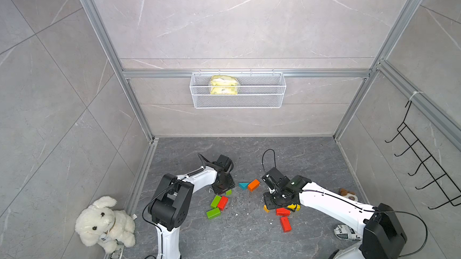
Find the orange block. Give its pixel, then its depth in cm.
(254, 185), 98.1 cm
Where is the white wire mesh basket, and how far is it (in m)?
(256, 90), 0.916 m
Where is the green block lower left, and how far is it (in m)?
(211, 214), 0.888 m
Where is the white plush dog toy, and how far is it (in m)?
(98, 224), 0.710 m
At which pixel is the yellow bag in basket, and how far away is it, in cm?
(220, 85), 89.2 cm
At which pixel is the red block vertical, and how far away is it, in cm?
(286, 225), 86.3 cm
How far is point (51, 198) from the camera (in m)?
0.602
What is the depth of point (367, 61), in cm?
91.5
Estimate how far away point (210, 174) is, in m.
0.680
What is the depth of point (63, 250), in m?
0.652
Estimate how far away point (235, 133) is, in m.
1.263
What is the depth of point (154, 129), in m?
1.231
